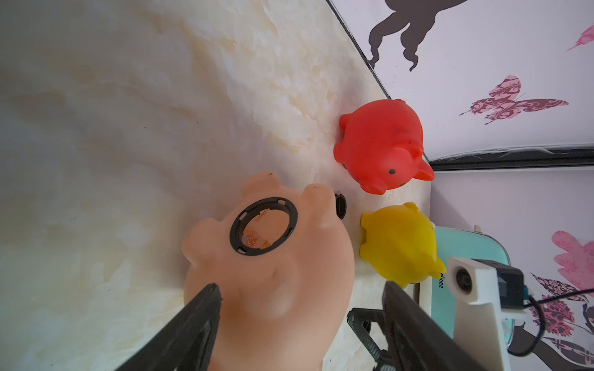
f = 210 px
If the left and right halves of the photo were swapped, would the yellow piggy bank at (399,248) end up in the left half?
Yes.
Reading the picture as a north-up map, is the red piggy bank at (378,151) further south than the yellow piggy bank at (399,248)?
No.
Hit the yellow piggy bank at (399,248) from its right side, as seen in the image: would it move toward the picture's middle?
Yes.
